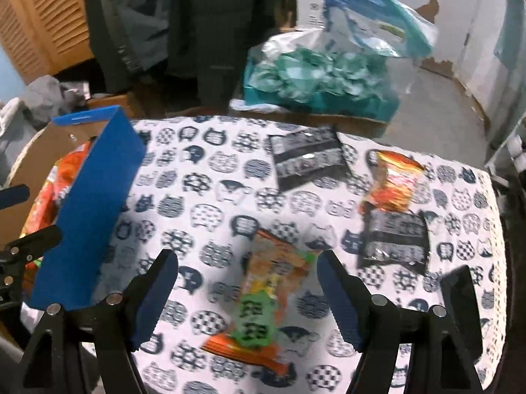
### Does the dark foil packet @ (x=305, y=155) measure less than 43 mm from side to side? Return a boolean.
false

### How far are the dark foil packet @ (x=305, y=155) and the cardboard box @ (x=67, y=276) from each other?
35.1 cm

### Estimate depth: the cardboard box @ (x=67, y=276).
20.7 cm

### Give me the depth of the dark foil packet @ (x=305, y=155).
29.3 cm

